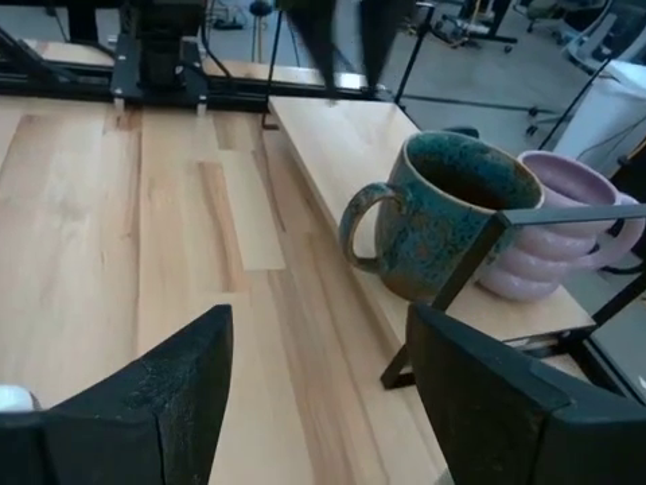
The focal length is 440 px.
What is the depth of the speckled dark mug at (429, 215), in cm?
33.6
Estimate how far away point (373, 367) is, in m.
0.358
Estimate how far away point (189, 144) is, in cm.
54.4
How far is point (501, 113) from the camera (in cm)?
310.5
